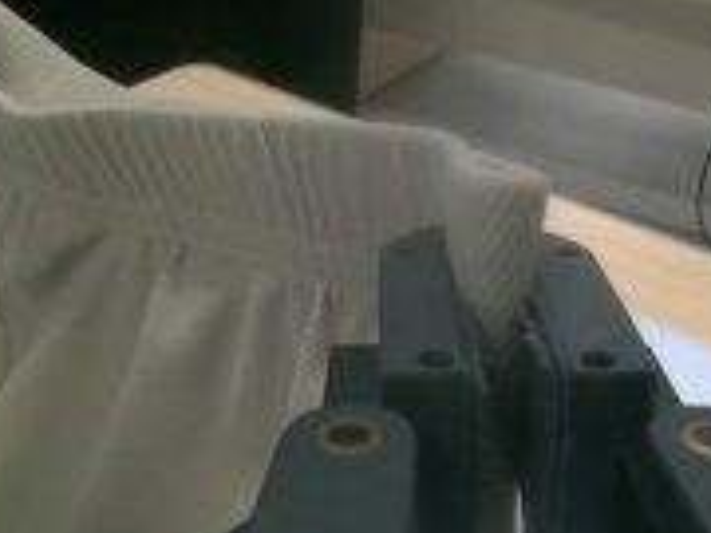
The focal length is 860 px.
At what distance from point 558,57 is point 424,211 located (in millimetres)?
1622

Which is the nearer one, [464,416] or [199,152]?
[464,416]

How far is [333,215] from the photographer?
0.432 feet

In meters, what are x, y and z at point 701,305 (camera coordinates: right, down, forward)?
(0.188, 0.021, 0.457)

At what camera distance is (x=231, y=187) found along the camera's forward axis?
5.72 inches

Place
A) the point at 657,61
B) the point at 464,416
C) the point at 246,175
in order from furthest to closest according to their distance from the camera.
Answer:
1. the point at 657,61
2. the point at 246,175
3. the point at 464,416

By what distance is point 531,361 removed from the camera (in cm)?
8.8

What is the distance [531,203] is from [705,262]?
1.419ft

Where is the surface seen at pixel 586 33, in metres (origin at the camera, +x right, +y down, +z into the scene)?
(0.434, -0.437, 1.576)

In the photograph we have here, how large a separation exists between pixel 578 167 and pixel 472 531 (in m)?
1.823

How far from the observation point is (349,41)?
1.442 m

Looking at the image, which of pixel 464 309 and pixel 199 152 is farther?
pixel 199 152

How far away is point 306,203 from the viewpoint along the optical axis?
135mm

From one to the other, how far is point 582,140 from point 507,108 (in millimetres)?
229

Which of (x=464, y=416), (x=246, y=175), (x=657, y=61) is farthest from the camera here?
(x=657, y=61)

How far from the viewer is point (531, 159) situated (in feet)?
6.124

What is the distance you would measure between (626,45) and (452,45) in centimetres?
37.8

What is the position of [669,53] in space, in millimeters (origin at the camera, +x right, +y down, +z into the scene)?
(565, -383, 1501)

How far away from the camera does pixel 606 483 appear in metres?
0.079

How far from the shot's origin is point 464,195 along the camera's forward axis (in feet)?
0.326

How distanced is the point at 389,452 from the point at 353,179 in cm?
6.4

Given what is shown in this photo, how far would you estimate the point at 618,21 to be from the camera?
60.16 inches

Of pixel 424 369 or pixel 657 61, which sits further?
pixel 657 61
